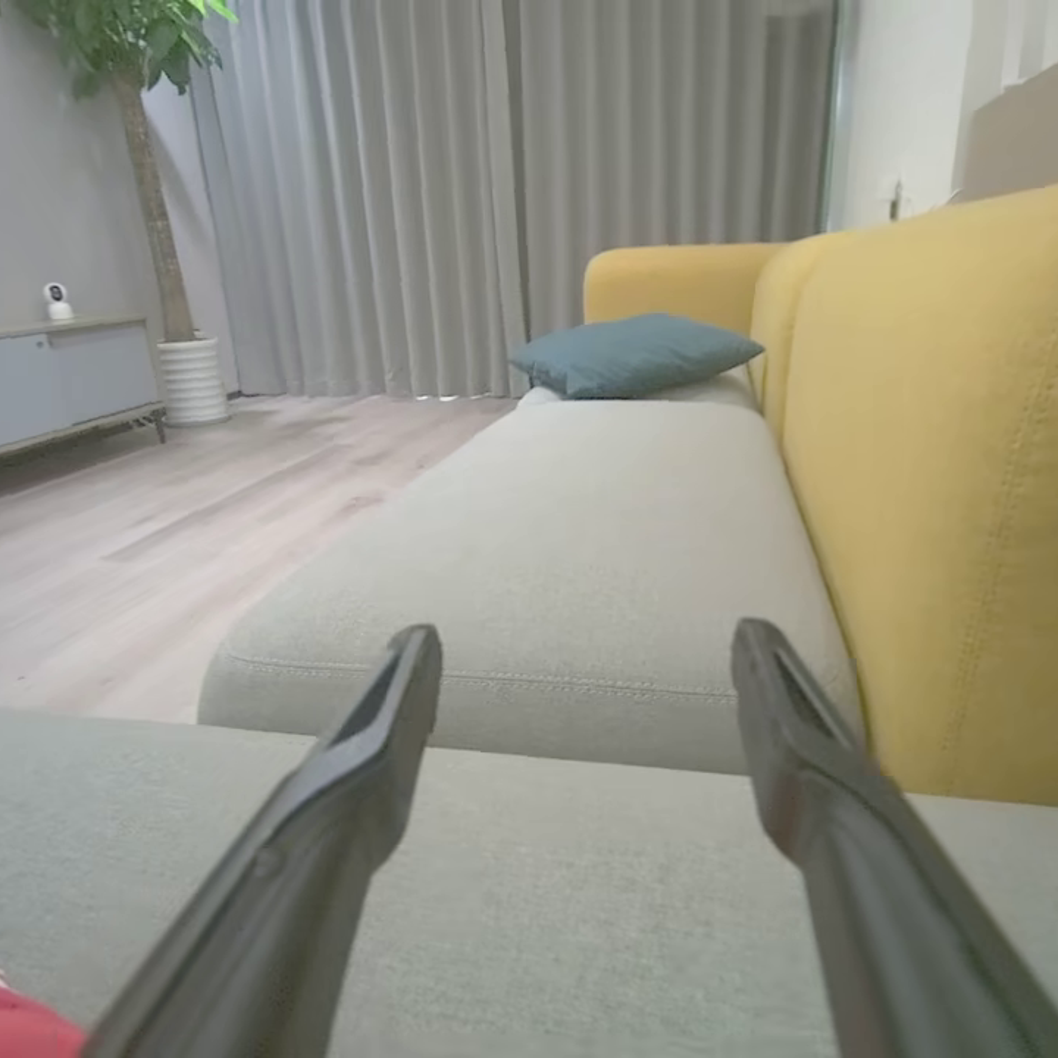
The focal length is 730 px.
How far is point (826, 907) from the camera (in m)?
0.074
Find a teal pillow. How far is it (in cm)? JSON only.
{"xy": [642, 354], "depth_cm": 159.3}
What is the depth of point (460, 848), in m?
0.336
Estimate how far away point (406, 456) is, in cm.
261.4
